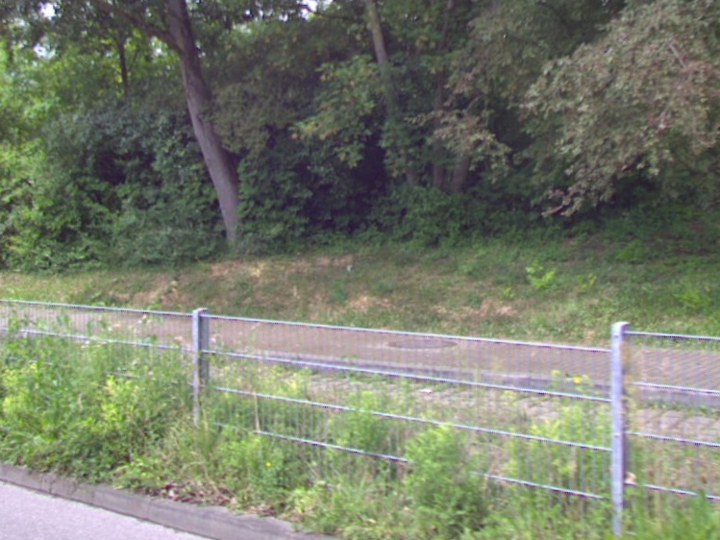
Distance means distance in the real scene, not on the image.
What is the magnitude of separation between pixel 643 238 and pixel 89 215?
10.5 m

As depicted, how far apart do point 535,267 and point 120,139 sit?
8547 mm

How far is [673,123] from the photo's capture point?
9.67 metres

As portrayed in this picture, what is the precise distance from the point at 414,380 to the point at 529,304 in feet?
11.2

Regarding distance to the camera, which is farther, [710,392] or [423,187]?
[423,187]

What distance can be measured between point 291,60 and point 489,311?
499 cm

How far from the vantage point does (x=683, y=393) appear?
298 inches

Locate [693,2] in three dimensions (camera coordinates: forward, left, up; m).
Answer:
(11.27, -3.87, 3.03)

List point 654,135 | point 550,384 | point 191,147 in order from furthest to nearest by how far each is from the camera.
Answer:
point 191,147
point 654,135
point 550,384

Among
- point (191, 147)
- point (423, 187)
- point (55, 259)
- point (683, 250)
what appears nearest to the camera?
point (683, 250)

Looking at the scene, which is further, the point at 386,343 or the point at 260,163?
the point at 260,163

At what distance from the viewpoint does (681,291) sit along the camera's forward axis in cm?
1123

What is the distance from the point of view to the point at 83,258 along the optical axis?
60.5 feet

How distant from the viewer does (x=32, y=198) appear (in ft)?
62.9

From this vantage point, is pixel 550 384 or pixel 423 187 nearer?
pixel 550 384

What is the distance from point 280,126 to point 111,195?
4.82 m

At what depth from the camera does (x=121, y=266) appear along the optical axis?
1805 cm

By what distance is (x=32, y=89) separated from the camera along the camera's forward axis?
1947 centimetres

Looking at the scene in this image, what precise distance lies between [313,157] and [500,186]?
302 cm

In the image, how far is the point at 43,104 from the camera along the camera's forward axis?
19.0 metres

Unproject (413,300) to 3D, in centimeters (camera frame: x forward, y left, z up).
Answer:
(1307, -71, -39)

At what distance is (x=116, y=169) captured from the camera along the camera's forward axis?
65.5 feet

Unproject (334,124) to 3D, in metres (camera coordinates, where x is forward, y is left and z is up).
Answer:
(14.03, 0.40, 2.09)
